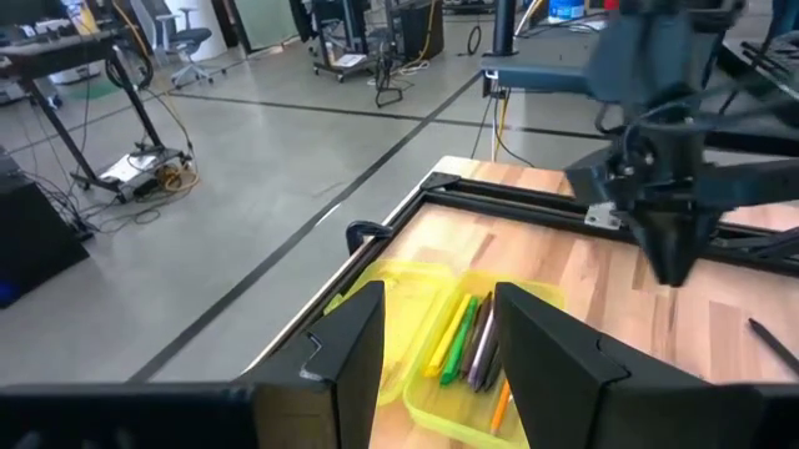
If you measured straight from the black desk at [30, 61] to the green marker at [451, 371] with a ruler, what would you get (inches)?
115.5 inches
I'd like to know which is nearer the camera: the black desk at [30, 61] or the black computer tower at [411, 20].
the black desk
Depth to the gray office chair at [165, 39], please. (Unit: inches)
185.2 inches
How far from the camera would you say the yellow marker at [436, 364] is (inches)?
18.5 inches
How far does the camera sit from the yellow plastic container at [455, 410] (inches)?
17.0 inches
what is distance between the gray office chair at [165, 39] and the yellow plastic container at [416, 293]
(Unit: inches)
216.8 inches
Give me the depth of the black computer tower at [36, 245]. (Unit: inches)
81.2 inches
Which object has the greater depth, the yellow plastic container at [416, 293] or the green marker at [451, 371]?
the yellow plastic container
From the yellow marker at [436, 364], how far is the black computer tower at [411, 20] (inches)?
169.8 inches
